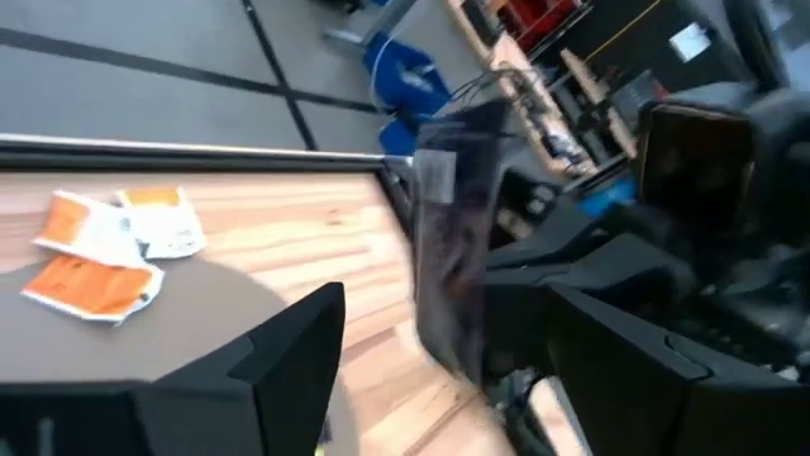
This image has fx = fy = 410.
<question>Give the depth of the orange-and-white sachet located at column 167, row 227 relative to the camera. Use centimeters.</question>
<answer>about 40.6 cm</answer>
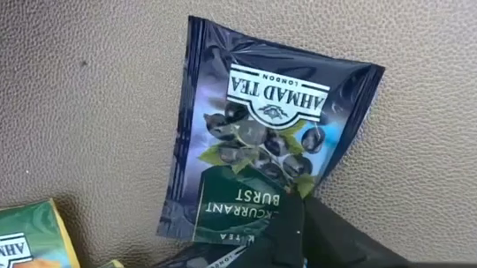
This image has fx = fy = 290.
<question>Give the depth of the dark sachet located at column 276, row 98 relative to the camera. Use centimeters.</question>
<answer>about 8.8 cm</answer>
